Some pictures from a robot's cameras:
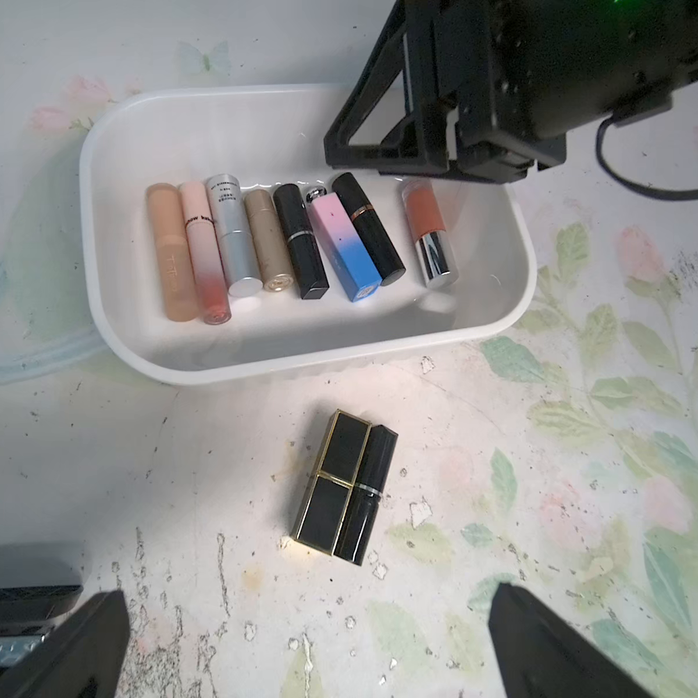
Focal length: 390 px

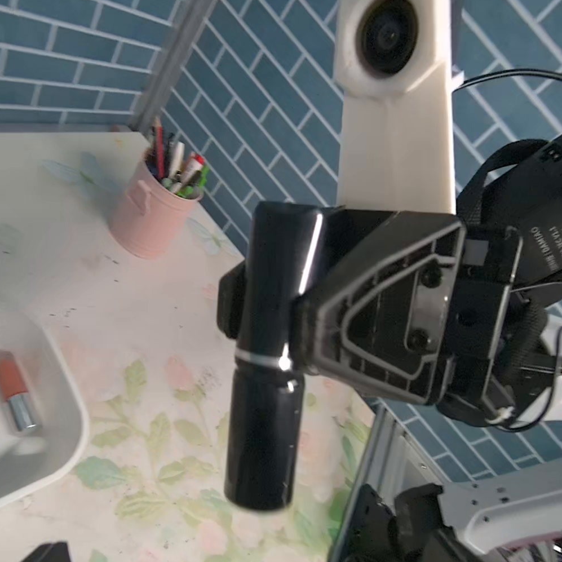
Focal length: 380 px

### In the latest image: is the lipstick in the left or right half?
left

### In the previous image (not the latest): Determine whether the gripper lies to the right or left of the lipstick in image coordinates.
right

